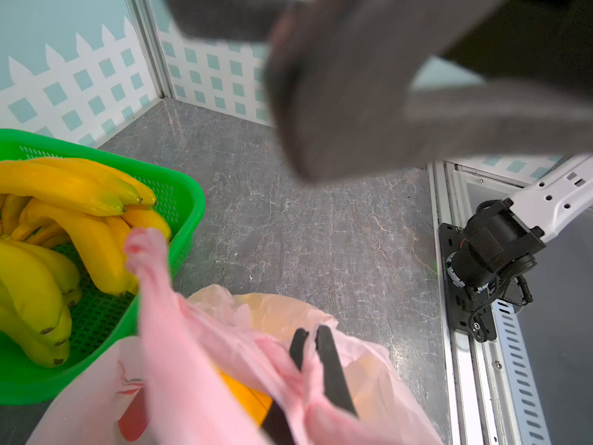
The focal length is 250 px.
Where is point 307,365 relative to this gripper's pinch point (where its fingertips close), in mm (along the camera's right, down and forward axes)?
(-3, -7, -20)

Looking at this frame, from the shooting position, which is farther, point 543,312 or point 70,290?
point 543,312

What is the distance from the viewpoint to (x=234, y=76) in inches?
24.85

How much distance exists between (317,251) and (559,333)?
40.5 cm

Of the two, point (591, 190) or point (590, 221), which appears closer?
point (591, 190)

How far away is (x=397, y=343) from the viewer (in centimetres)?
35.2

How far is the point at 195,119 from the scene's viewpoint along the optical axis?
0.630 metres

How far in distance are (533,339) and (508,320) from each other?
0.126 ft

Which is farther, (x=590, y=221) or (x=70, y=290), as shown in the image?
(x=590, y=221)

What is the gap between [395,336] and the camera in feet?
1.174

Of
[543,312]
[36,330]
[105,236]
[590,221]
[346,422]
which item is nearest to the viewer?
[346,422]

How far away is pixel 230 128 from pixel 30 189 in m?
0.401

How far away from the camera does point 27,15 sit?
419 millimetres

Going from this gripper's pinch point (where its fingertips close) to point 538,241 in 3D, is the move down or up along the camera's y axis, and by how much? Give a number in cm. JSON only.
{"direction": "up", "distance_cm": 2.6}

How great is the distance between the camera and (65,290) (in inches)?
12.27

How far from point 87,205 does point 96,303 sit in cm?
13.4

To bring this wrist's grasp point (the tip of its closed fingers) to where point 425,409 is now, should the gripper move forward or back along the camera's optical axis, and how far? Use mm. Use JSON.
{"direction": "forward", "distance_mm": 214}

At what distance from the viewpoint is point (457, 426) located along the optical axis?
0.995 feet

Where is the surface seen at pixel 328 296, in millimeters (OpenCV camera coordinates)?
(51, 105, 384)

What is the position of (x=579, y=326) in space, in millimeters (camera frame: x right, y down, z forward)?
(466, 160, 383)

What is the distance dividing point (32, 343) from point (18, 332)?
30 millimetres

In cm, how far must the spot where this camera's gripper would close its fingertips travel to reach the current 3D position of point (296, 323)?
14.8

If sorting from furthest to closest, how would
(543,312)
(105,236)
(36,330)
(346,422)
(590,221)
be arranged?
(590,221), (543,312), (105,236), (36,330), (346,422)

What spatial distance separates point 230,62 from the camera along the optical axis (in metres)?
0.610

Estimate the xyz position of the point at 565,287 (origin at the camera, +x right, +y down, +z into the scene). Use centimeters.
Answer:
(48.9, 11.1, 42.4)

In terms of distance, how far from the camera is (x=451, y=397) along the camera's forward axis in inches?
12.57

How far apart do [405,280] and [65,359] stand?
1.477 feet
